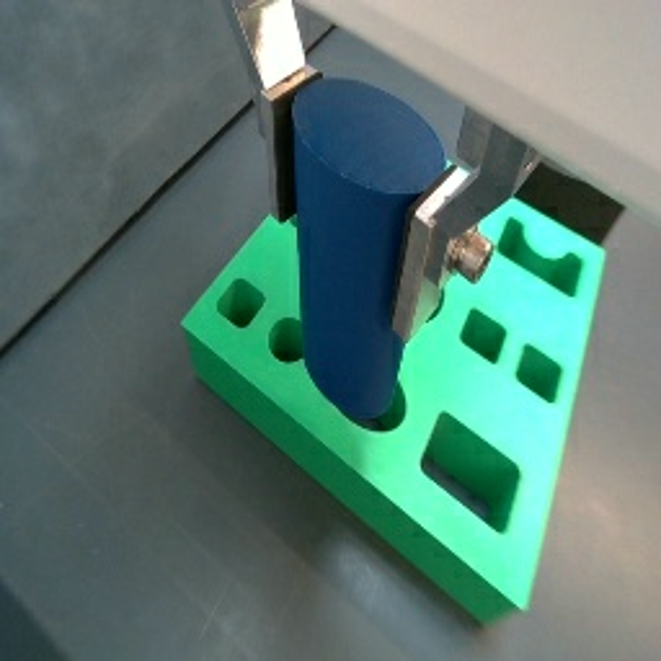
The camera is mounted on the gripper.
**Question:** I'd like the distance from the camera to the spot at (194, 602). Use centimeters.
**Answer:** 23.6 cm

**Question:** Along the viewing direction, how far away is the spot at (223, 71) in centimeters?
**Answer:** 42.9 cm

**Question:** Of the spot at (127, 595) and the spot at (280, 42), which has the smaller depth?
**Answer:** the spot at (280, 42)

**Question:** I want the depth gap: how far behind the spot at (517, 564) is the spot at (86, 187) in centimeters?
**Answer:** 12.6 cm

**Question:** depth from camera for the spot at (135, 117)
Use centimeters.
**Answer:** 36.4 cm

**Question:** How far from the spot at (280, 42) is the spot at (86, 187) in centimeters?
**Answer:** 27.1 cm

